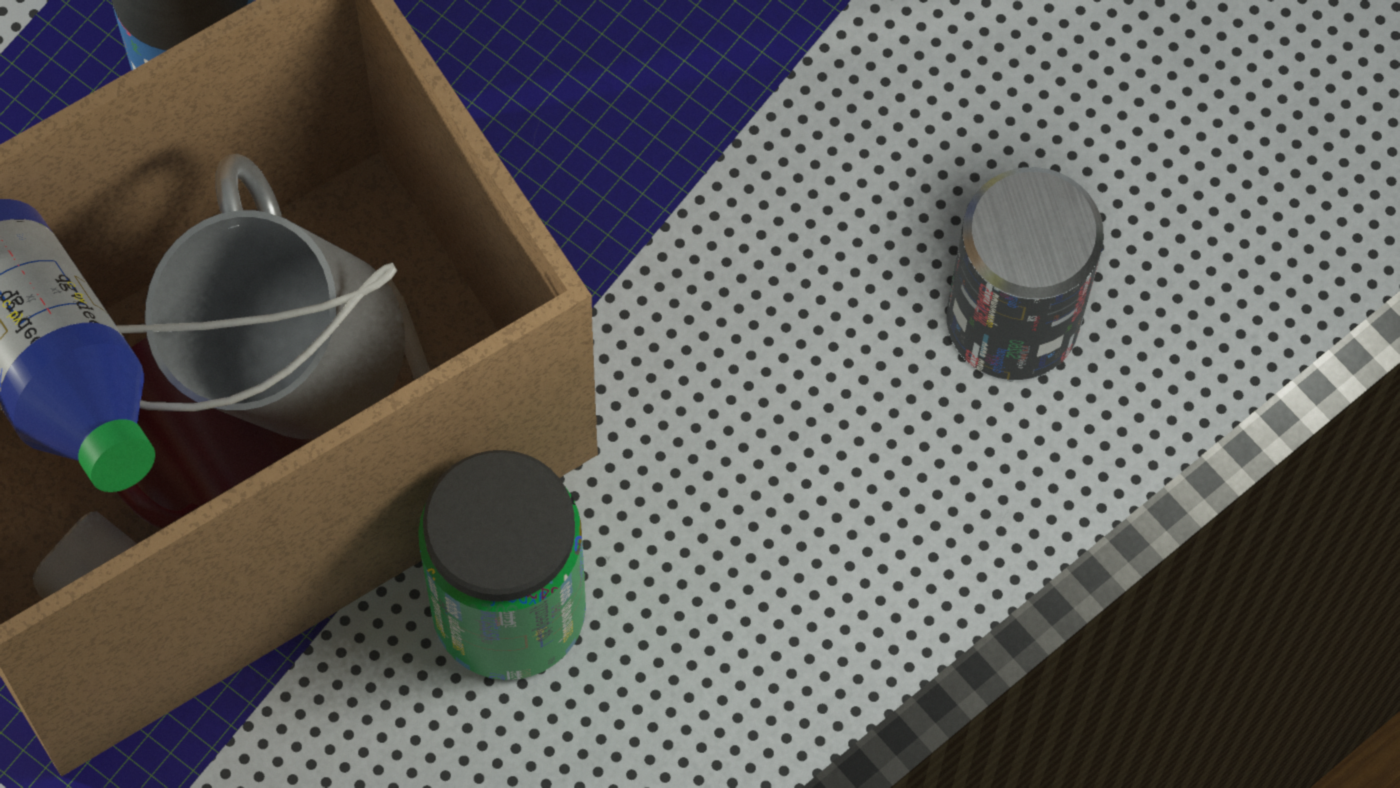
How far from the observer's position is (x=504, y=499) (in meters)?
1.85

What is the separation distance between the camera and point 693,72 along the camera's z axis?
2078 millimetres

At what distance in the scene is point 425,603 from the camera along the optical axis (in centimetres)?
198.4

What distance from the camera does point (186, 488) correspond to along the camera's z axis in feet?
6.31

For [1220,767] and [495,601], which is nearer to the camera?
[495,601]

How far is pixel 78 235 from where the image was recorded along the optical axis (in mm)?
1935

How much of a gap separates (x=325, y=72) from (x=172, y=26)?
0.07m

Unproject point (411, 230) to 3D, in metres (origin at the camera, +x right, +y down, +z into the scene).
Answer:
(-0.143, -0.081, 2.044)

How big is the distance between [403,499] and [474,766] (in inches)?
5.75

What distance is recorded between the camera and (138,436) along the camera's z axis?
69.64 inches

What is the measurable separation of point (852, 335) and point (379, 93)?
0.26 m

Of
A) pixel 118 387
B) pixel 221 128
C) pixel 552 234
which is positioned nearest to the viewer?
pixel 118 387

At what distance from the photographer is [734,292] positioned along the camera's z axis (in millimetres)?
2039

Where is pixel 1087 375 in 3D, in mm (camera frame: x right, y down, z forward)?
(190, -9, 2026)

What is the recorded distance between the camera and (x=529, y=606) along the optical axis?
185.9 cm

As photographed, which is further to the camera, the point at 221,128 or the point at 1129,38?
the point at 1129,38

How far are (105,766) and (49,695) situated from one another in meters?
0.12

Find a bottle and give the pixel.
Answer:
(65,358)
